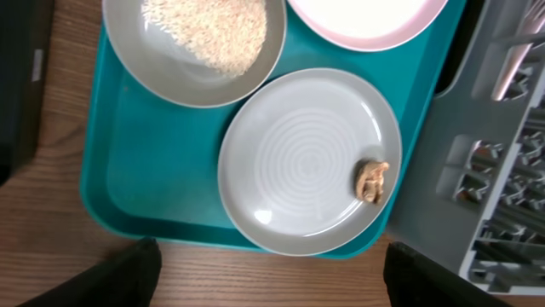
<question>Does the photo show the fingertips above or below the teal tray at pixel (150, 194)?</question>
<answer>below</answer>
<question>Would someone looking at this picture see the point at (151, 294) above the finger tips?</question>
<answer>no</answer>
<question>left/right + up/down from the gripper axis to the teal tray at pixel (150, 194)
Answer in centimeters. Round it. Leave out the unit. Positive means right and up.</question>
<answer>-11, -7</answer>
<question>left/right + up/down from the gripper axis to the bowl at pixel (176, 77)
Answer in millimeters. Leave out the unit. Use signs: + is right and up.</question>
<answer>-78, 30</answer>
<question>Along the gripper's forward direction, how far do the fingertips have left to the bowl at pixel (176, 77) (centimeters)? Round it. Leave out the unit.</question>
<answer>16</answer>
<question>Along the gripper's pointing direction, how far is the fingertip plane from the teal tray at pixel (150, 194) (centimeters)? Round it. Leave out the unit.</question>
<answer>14</answer>
